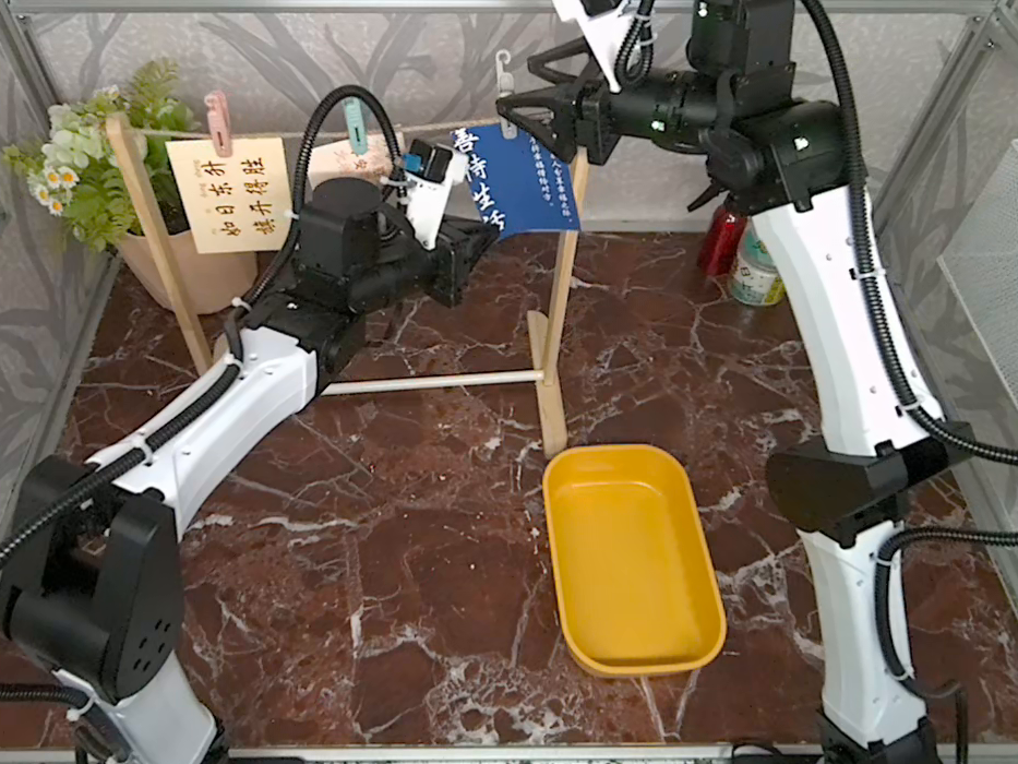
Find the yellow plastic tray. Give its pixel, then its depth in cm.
(630, 505), 94.5 cm
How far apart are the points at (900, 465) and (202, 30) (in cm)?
90.4
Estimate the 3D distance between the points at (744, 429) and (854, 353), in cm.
50.5
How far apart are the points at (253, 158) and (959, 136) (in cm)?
93.6
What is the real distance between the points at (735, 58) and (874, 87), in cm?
65.9
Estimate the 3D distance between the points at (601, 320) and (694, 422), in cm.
19.3
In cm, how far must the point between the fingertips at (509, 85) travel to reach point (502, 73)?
1.2
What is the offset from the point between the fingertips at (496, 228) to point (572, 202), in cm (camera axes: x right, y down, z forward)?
7.1, -2.2, -3.6
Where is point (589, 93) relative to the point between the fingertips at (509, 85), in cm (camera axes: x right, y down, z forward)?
5.8, 2.5, -7.2
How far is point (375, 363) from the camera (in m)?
1.077
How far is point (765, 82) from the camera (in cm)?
56.5
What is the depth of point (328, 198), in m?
0.651
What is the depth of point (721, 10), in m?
0.552
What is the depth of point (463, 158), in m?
0.723
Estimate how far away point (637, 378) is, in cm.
106.0
